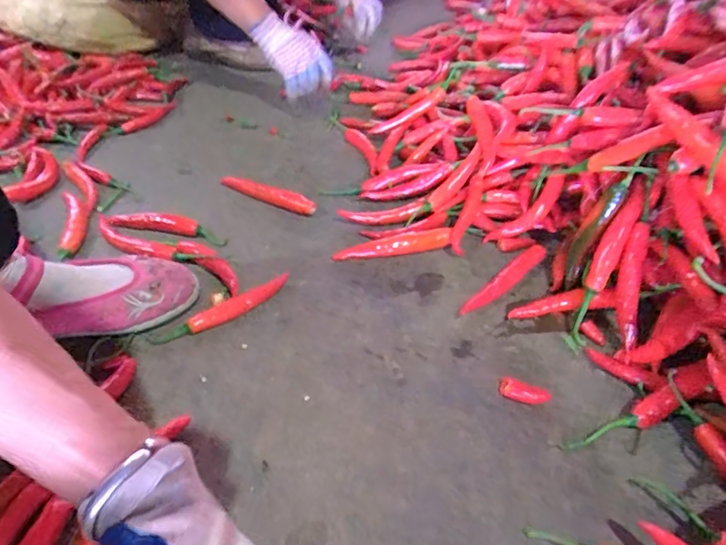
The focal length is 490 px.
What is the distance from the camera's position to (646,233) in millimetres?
468

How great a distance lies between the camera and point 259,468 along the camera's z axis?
1.267 ft

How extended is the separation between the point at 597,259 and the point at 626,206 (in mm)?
56

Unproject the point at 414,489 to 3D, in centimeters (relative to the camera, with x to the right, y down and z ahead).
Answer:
(3.8, 16.2, 37.0)

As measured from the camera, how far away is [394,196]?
63.1cm

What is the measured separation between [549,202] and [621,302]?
13.9 centimetres

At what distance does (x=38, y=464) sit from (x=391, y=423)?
0.246 metres

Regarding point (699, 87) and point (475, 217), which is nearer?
point (699, 87)

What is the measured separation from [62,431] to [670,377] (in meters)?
0.442

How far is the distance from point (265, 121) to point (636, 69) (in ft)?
1.761

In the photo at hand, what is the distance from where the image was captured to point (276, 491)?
1.223ft

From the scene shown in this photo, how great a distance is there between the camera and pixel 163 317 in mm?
488

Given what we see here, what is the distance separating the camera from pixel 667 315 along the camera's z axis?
17.67 inches

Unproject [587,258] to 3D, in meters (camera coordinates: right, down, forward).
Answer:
(0.228, -0.014, 0.504)

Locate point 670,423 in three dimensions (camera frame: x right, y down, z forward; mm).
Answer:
(251, 123, 404)

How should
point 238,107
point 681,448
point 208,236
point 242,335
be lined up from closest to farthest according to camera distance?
point 681,448 < point 242,335 < point 208,236 < point 238,107

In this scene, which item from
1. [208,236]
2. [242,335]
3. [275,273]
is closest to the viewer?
[242,335]

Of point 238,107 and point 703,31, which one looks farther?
point 238,107

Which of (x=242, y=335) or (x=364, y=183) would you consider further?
(x=364, y=183)

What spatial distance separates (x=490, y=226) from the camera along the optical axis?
591 millimetres

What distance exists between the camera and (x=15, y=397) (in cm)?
27.4

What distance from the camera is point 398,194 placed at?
2.070 feet

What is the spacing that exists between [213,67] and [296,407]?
84.7cm
